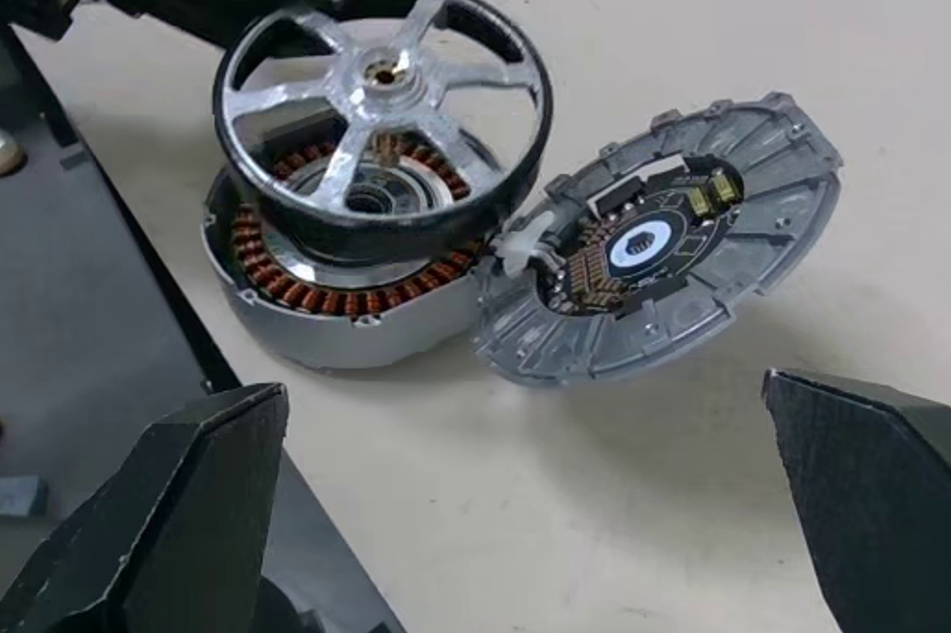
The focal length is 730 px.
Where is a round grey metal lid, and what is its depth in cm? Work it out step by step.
Pixel: (629, 267)
Endpoints: (480, 354), (825, 137)
Apparent size = √((825 − 480)² + (354 − 137)²) = 408 px
True size ≈ 8.6 cm
Distance from the camera = focal length × true size ÷ apparent size = 730 × 8.6 ÷ 408 = 15.4 cm
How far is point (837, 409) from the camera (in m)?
0.085
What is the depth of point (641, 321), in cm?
14.5
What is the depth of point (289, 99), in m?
0.181
